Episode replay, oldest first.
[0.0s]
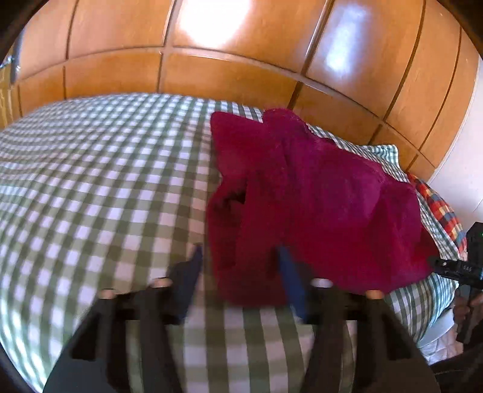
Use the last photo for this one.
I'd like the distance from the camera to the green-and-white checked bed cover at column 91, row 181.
17.6 centimeters
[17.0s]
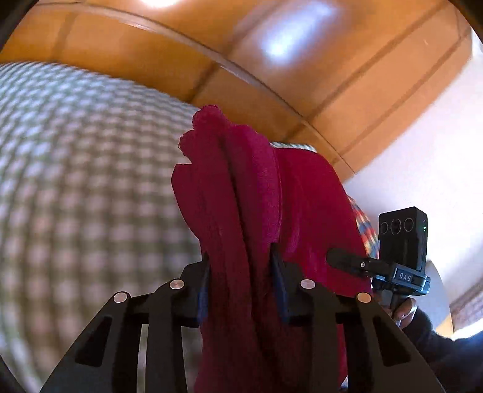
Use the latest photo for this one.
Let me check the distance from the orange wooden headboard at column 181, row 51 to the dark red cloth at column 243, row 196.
42.3 centimeters
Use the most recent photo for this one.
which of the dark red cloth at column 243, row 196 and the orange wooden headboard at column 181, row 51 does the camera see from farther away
the orange wooden headboard
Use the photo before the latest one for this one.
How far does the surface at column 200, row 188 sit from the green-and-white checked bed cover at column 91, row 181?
14.6 centimeters
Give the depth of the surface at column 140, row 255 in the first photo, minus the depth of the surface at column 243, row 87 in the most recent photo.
-32.9 centimeters
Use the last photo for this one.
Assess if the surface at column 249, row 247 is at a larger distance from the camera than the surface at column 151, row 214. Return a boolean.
false
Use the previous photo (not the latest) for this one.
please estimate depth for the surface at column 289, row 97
49.5 centimeters
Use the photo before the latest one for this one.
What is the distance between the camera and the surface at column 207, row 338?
11.2 centimeters
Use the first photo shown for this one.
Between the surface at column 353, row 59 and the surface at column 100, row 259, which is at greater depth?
the surface at column 353, row 59
